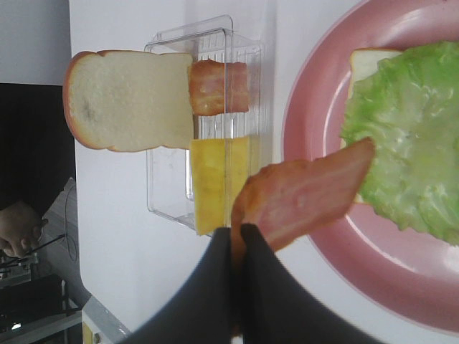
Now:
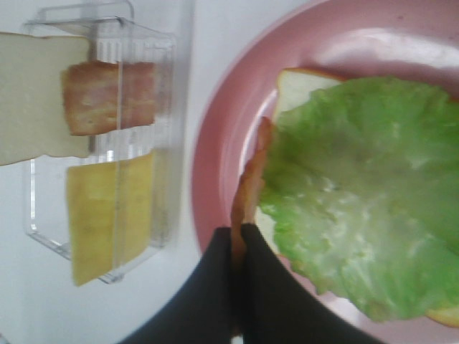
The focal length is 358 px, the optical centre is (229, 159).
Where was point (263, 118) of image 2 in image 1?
[341, 93]
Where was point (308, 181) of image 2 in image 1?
[383, 134]
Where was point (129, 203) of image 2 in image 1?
[233, 174]
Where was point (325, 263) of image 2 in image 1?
[404, 202]
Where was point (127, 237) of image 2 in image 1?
[232, 201]
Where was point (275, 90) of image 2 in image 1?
[349, 71]
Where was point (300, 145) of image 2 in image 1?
[374, 106]
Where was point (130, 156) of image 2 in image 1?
[232, 136]
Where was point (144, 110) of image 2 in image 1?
[241, 99]
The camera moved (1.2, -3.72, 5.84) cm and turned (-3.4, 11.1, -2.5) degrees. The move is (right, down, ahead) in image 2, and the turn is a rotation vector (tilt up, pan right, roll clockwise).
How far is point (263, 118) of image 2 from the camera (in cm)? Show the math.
Same point in image 1: (341, 93)
Lens distortion: small
Without the rotation = (341, 93) rotated by (3.4, -11.1, 2.5) degrees = (272, 77)
Shift in y = 77 - 118 = -41 px
Pixels from centre = 77 - 159 = -82 px
Depth = (focal length · move down - pixels from centre · move ahead) / shift = (358 · (-3.72) - (-82) · 5.84) / (-41) = (-1331.76 - (-478.88)) / (-41) = -852.88 / (-41) = 20.8 cm
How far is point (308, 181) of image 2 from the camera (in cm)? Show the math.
Same point in image 1: (383, 134)
Lens distortion: small
Without the rotation = (383, 134) rotated by (3.4, -11.1, 2.5) degrees = (308, 120)
Shift in y = 120 - 181 = -61 px
Pixels from centre = 120 - 159 = -39 px
Depth = (focal length · move down - pixels from centre · move ahead) / shift = (358 · (-3.72) - (-39) · 5.84) / (-61) = (-1331.76 - (-227.76)) / (-61) = -1104 / (-61) = 18.1 cm
